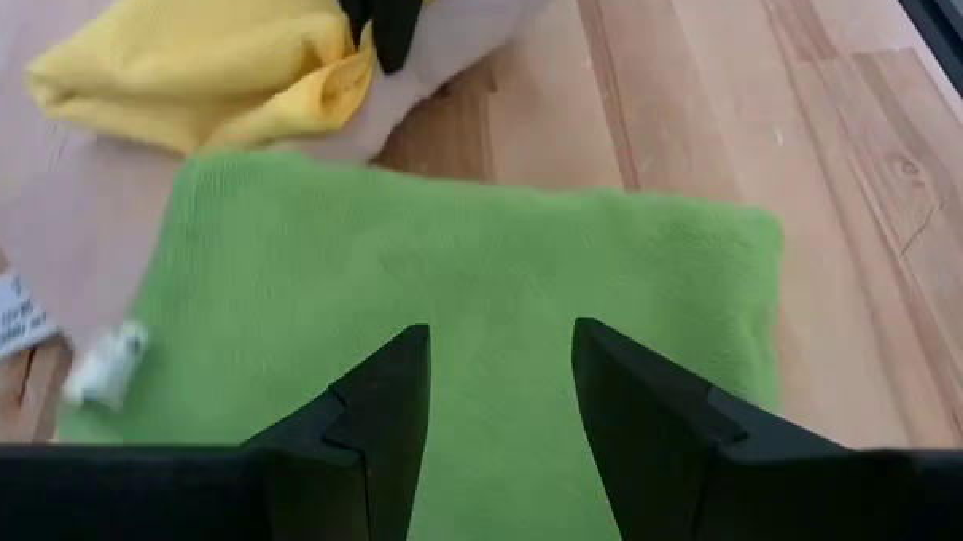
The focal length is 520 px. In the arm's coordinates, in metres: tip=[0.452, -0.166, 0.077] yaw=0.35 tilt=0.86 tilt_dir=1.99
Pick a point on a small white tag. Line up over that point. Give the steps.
Small white tag: pixel (8, 314)
Spot straight below the gripper: (507, 424)
Offset right in the picture ≈ -0.204 m
Offset up in the picture ≈ 0.047 m
Picture right, in the arm's axes = (cos(yaw), sin(yaw)) = (cos(0.35), sin(0.35)) = (0.939, 0.343)
Picture up, in the arm's axes = (-sin(yaw), cos(yaw)) = (-0.343, 0.939)
Move = offset right × picture right + offset up × picture up = -0.204 × (0.939, 0.343) + 0.047 × (-0.343, 0.939) = (-0.208, -0.026) m
Goal = tip + move = (0.452, -0.166) + (-0.208, -0.026) = (0.244, -0.192) m
Length of the move = √((-0.208)² + (-0.026)²) = 0.210 m
Lined up before moving (within 0.02 m)? 0.210 ≥ 0.02, so no
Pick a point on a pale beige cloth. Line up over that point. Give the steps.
Pale beige cloth: pixel (454, 40)
Spot straight below the gripper: (507, 424)
Offset right in the picture ≈ -0.016 m
Offset up in the picture ≈ 0.158 m
Picture right, in the arm's axes = (cos(yaw), sin(yaw)) = (cos(0.35), sin(0.35)) = (0.939, 0.343)
Picture up, in the arm's axes = (-sin(yaw), cos(yaw)) = (-0.343, 0.939)
Move = offset right × picture right + offset up × picture up = -0.016 × (0.939, 0.343) + 0.158 × (-0.343, 0.939) = (-0.069, 0.143) m
Goal = tip + move = (0.452, -0.166) + (-0.069, 0.143) = (0.383, -0.023) m
Length of the move = √((-0.069)² + 0.143²) = 0.159 m
Lined up before moving (within 0.02 m)? 0.159 ≥ 0.02, so no
